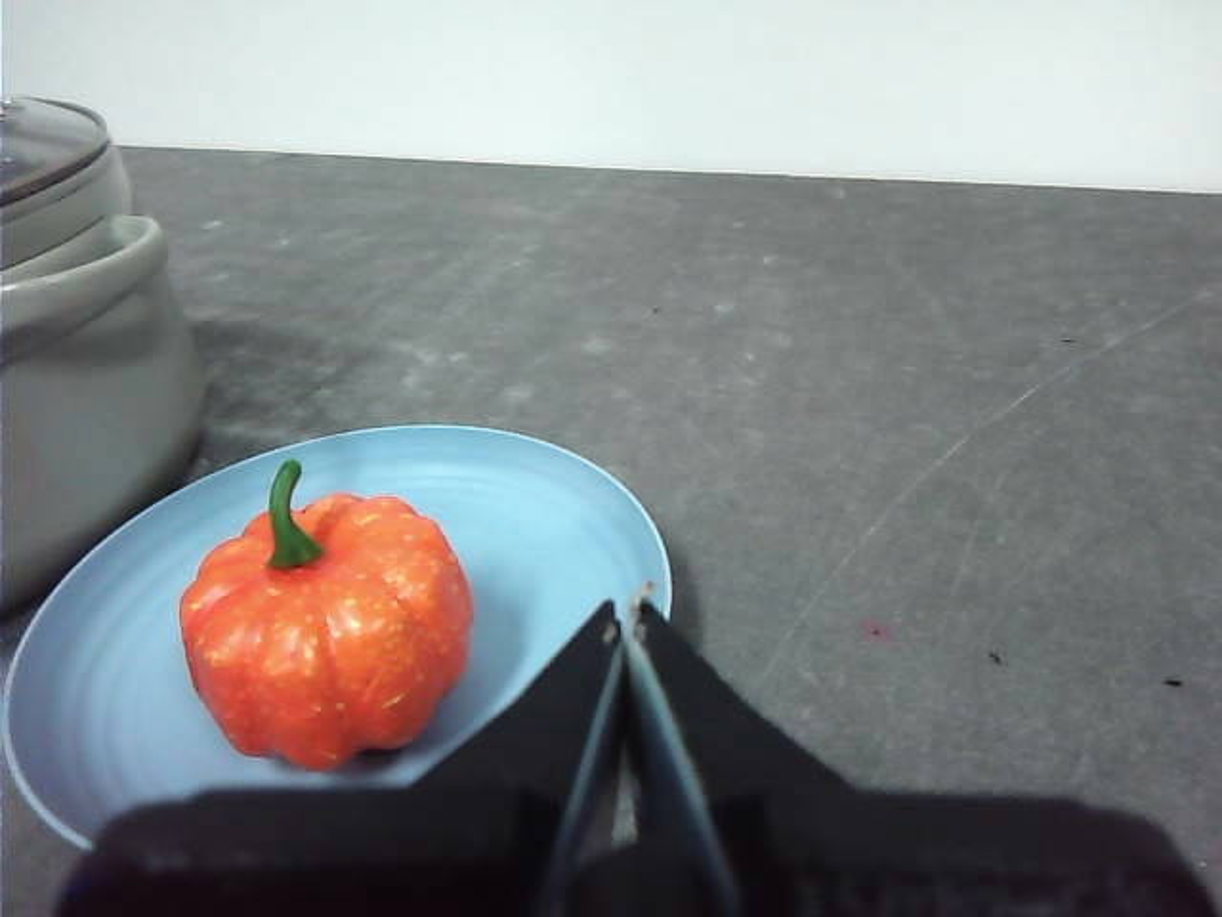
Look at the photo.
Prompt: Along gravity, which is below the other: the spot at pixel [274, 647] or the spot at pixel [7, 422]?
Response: the spot at pixel [274, 647]

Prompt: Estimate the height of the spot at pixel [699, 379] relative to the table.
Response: 0.0 inches

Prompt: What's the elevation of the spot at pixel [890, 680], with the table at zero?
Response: 0.0 inches

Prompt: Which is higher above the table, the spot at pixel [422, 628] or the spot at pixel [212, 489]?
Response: the spot at pixel [422, 628]

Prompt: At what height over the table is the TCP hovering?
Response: 4.7 inches

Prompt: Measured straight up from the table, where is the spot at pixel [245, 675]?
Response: 1.9 inches

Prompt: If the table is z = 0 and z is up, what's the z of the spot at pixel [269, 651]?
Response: 2.1 inches

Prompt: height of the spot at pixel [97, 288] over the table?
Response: 4.6 inches

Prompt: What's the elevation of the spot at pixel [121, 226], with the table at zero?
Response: 4.7 inches

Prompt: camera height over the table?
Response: 8.5 inches

